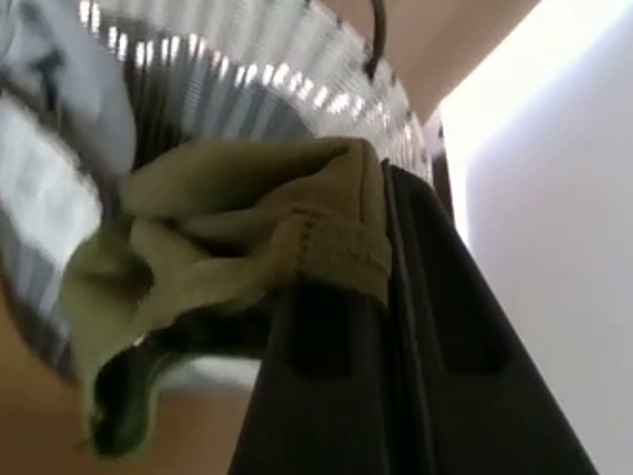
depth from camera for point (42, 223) 47 cm
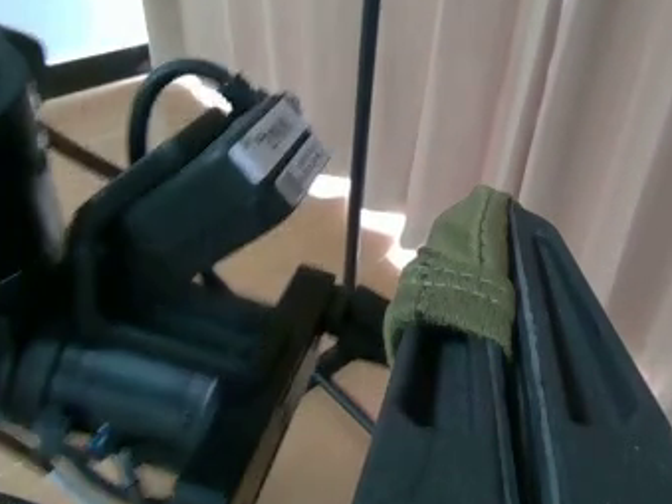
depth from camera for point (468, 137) 106 cm
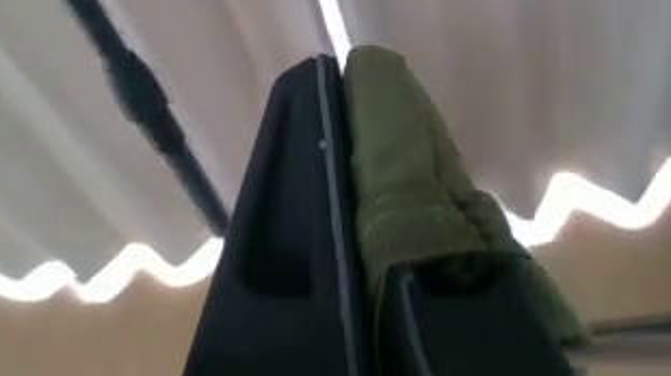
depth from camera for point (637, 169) 108 cm
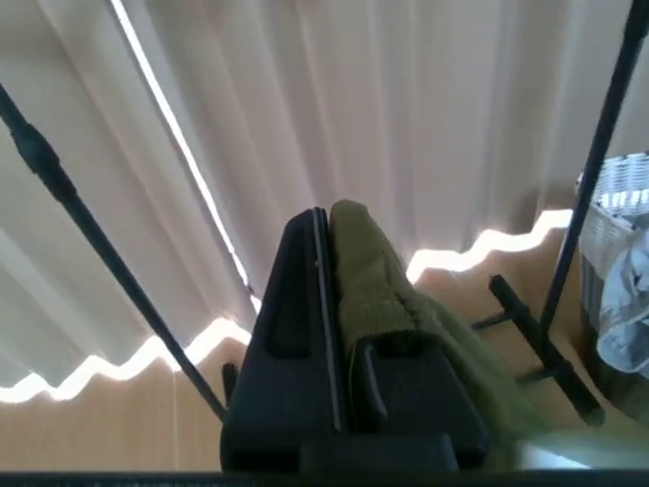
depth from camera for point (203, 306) 114 cm
